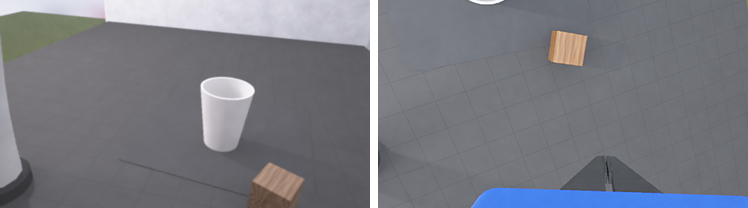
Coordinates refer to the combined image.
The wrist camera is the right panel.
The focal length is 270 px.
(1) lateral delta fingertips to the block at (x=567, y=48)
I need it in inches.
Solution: I'd say 1.9 in left.
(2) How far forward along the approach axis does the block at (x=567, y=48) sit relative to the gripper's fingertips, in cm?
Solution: The block at (x=567, y=48) is 29.4 cm ahead.
